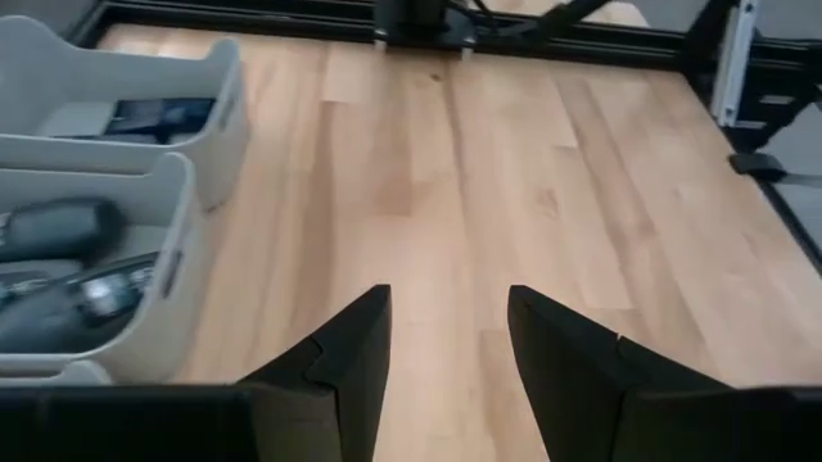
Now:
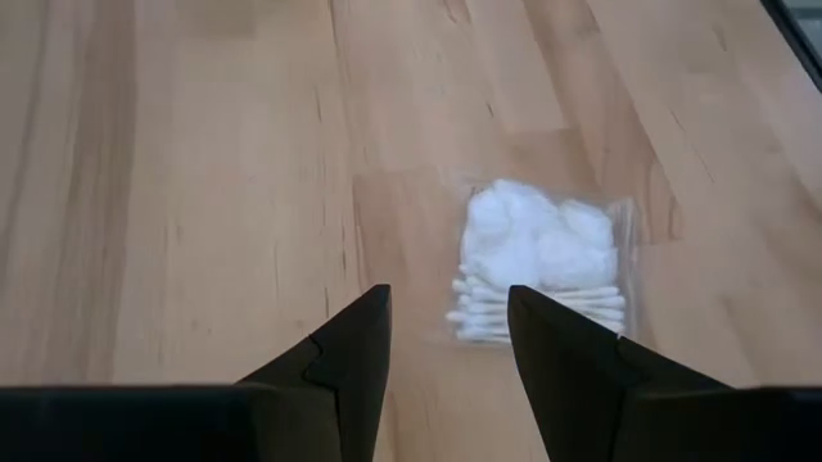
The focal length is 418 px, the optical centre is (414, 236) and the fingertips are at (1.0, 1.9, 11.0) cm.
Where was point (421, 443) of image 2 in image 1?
out of view
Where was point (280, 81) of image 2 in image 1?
[429, 253]
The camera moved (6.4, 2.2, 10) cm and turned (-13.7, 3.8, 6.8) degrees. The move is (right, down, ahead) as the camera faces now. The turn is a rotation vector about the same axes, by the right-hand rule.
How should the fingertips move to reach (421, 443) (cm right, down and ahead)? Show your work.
In image 1: out of view, so can't triangulate
Depth: about 17.9 cm
Right of the camera = (x - centre x) * depth / focal length = (421 - 414) * 17.9 / 418 = 0.3 cm
Down from the camera = (y - centre y) * depth / focal length = (443 - 236) * 17.9 / 418 = 8.9 cm
From the fingertips = (right, down, depth) - fingertips = (0.3, 8.9, 17.9) - (1.0, 1.9, 11.0) = (-0.7, 7.0, 6.9) cm
Would the fingertips close on that exact spot? no
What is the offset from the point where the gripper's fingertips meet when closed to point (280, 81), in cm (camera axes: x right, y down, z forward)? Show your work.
In image 1: (429, 253)
Lens distortion: small
With the camera's turn undone = (429, 253) rotated by (13.7, -3.8, -6.8) degrees = (397, 152)
Shift in x = 397 - 280 = 117 px
Pixels from centre = 397 - 414 = -17 px
Depth = (focal length * move right - pixels from centre * move ahead) / shift = (418 * 6.4 - (-17) * 10) / 117 = (2675.2 - (-170)) / 117 = 2845.2 / 117 = 24.3 cm
Right of the camera = (x - centre x) * depth / focal length = (280 - 414) * 24.3 / 418 = -7.8 cm
Down from the camera = (y - centre y) * depth / focal length = (81 - 236) * 24.3 / 418 = -9.0 cm
From the fingertips = (right, down, depth) - fingertips = (-7.8, -9.0, 24.3) - (1.0, 1.9, 11.0) = (-8.8, -10.9, 13.3) cm
Would the fingertips close on that exact spot? no
